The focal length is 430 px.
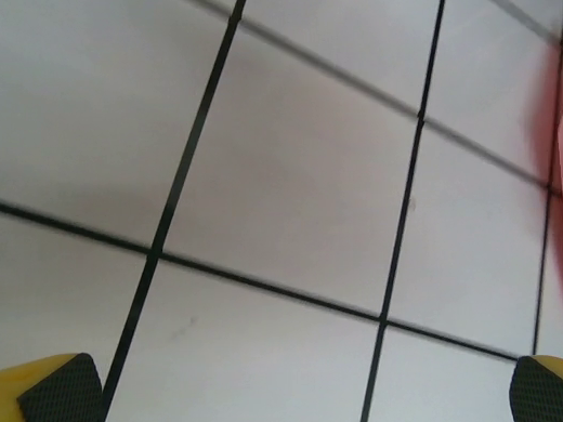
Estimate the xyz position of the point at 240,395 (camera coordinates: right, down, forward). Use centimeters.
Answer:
(-1.5, 6.7, 15.4)

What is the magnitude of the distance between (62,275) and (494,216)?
200mm

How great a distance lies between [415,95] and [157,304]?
0.154 meters

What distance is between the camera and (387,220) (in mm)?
192

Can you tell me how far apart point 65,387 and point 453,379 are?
0.170 m

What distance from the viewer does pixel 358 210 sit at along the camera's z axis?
0.186 m

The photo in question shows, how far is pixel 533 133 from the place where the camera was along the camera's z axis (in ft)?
0.799

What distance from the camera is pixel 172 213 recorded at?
154 millimetres

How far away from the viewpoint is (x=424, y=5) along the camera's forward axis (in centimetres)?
22.2

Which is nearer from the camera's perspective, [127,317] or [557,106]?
[127,317]

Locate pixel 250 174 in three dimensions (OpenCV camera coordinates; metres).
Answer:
(-0.012, -0.014, 0.168)

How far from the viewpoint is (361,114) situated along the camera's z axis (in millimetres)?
195

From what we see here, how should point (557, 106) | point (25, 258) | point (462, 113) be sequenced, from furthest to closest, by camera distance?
point (557, 106) → point (462, 113) → point (25, 258)

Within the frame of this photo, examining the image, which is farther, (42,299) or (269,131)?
(269,131)

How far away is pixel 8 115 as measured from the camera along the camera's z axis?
0.138m

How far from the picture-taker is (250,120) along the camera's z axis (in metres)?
0.172

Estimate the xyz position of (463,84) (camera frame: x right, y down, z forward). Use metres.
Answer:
(0.098, -0.068, 0.226)

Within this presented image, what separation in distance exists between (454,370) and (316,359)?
0.242 ft

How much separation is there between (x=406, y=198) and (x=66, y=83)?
14.5 cm

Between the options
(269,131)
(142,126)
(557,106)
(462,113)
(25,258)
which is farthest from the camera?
(557,106)

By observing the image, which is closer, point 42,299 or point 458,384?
point 42,299

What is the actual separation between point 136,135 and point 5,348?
0.256 ft

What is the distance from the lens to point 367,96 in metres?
0.198
